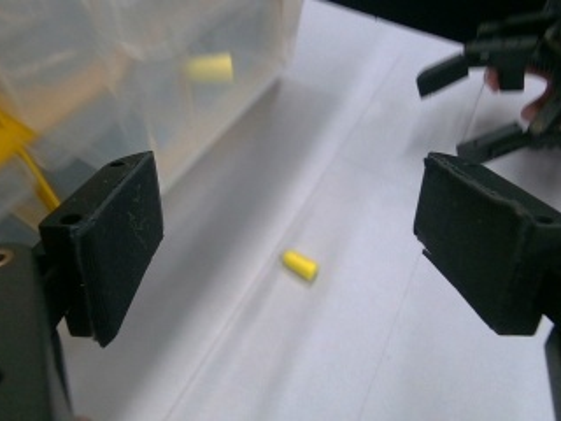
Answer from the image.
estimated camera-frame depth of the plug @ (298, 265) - 25 centimeters.
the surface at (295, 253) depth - 26 centimeters.
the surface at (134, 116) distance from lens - 22 centimeters.
